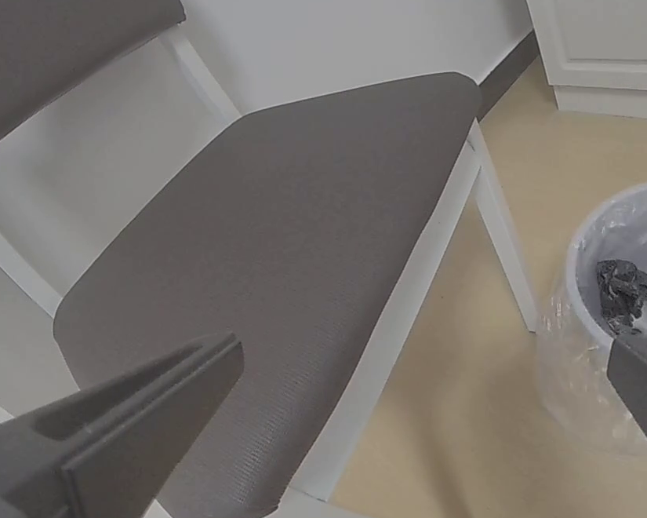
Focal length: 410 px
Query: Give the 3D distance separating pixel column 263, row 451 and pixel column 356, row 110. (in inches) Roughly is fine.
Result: around 12 in
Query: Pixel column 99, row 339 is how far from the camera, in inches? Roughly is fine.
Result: around 13 in
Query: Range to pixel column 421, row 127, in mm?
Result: around 297 mm
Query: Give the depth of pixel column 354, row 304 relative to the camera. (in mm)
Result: around 222 mm
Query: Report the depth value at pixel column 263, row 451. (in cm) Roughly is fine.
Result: around 19 cm
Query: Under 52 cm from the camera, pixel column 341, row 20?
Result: no
